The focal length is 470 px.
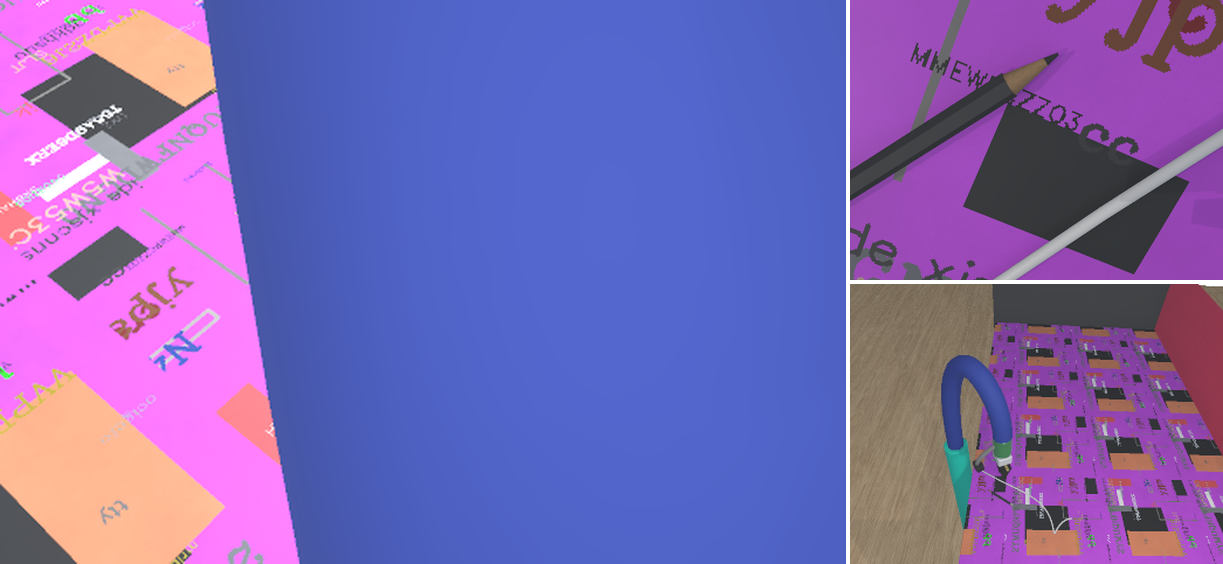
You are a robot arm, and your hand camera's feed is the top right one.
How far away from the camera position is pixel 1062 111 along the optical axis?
155 mm

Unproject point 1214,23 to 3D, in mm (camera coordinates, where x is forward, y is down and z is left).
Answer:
(147, -36, -55)

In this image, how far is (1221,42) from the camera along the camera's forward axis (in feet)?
0.489

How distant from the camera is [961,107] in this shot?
0.147m

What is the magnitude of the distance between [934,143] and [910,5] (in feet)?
0.141

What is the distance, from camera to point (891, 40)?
0.148 metres

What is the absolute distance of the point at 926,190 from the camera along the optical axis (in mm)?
163

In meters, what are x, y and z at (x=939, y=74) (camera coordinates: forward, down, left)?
(0.151, -0.021, 0.031)

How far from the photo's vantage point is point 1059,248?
0.166 metres

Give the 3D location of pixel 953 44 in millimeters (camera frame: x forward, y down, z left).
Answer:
(148, -30, 26)

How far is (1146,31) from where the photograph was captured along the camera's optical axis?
0.148m

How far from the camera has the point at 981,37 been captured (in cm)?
14.8

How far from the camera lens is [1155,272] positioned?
6.86 inches
